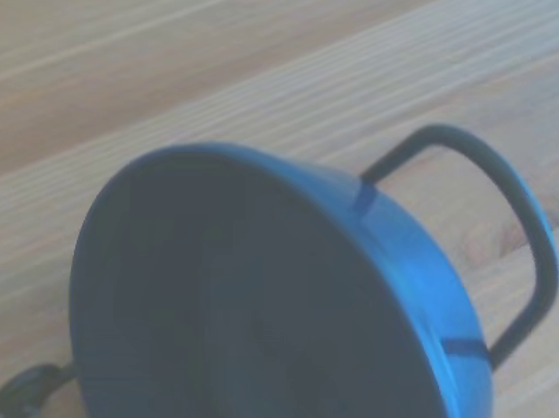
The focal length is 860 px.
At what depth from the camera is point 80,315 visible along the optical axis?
0.824 feet

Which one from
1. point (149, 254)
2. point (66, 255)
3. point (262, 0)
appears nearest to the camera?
point (149, 254)

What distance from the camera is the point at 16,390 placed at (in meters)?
0.266

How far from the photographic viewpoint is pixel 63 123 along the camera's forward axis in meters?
0.312

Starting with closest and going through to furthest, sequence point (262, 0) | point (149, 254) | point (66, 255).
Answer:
point (149, 254) < point (66, 255) < point (262, 0)

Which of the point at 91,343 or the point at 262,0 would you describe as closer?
the point at 91,343

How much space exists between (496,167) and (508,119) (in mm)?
175

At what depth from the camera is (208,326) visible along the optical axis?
271 mm

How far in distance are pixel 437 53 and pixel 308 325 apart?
0.145m

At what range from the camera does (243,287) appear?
0.872 feet

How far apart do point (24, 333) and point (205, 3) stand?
5.83 inches

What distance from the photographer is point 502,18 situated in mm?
364

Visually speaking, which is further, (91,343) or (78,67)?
(78,67)

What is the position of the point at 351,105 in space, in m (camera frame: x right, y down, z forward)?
(0.028, -0.041, 0.336)

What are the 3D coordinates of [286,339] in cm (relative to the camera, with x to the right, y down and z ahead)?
(0.2, 4.1, 26.6)

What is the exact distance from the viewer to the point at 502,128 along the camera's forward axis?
0.343m

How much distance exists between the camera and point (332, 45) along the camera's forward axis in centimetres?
34.5

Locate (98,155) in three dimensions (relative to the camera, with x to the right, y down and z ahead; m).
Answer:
(-0.066, -0.020, 0.310)

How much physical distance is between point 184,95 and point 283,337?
0.109 meters

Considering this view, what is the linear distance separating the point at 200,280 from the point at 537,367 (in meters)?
0.128

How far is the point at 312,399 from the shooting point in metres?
0.264

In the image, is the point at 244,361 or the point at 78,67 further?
the point at 78,67

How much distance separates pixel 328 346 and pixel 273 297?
2.2 cm
